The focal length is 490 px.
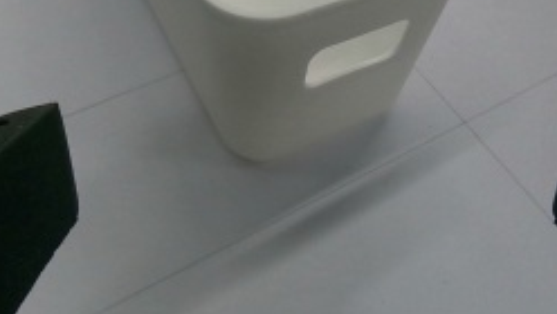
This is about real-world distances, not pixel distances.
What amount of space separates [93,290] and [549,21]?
269mm

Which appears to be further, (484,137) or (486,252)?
(484,137)

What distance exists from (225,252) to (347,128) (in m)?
0.081

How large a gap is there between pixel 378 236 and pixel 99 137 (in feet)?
0.424

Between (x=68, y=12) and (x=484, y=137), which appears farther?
(x=68, y=12)

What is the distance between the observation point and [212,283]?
0.612 feet

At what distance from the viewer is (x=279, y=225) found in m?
0.200

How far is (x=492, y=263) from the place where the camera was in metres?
0.196

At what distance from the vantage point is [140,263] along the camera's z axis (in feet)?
0.620

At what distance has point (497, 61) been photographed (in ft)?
0.828

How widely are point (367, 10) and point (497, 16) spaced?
158 mm

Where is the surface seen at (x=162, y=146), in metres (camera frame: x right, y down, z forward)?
(-0.051, -0.004, 0.217)

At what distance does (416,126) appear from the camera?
229 mm

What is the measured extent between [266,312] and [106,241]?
0.069m

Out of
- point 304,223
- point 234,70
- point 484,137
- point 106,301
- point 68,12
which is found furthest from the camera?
point 68,12

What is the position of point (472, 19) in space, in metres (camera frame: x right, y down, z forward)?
(0.107, -0.076, 0.268)

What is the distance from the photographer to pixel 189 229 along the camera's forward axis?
7.77 inches

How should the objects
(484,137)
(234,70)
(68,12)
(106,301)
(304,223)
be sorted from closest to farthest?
(234,70) → (106,301) → (304,223) → (484,137) → (68,12)

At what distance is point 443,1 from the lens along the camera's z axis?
167 millimetres

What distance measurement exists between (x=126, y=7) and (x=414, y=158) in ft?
0.555

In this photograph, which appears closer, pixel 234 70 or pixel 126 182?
pixel 234 70

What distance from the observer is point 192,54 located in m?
0.196

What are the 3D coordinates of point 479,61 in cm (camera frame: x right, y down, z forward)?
(10.4, -5.0, 25.2)
